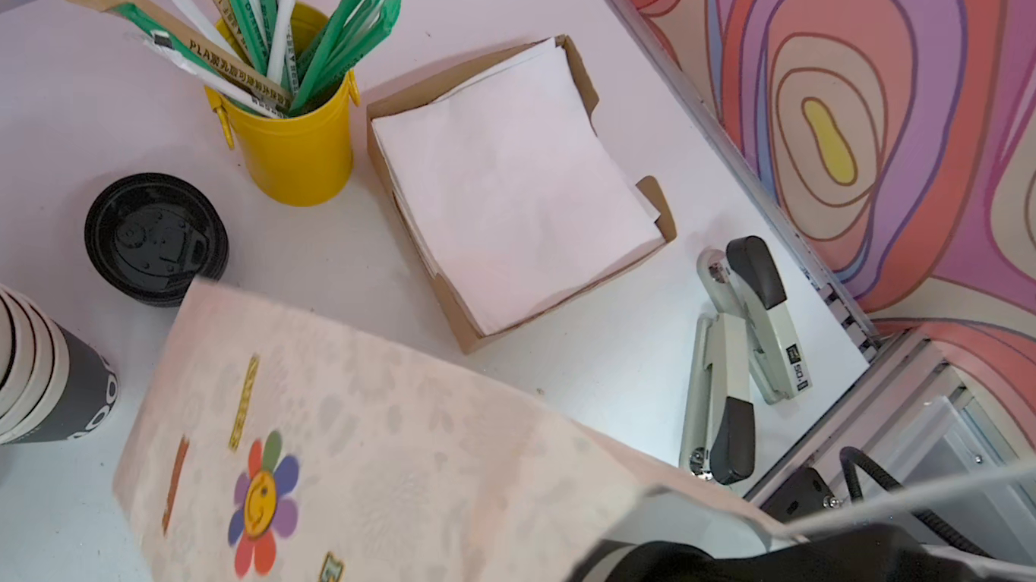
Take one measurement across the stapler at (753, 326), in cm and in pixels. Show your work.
True size ≈ 20.3 cm
Endpoints: (739, 480), (761, 239)
Size in the image = √((761 - 739)² + (480 - 239)²) = 242 px
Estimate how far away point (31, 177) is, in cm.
41.4
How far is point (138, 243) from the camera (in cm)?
38.7
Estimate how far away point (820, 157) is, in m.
0.542
